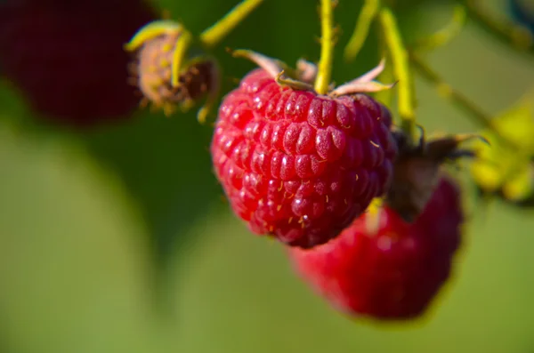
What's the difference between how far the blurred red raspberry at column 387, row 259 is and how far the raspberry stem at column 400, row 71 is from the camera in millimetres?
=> Approximately 23 millimeters.
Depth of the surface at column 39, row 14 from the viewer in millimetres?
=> About 139 millimeters from the camera.
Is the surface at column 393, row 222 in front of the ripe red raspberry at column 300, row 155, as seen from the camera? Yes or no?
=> no
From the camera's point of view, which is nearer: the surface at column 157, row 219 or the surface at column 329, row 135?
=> The surface at column 329, row 135 is in front.
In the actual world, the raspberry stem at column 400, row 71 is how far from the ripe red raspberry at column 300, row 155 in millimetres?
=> About 17 millimeters, straight-line.
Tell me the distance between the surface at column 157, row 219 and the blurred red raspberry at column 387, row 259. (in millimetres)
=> That's roughly 40 millimeters.
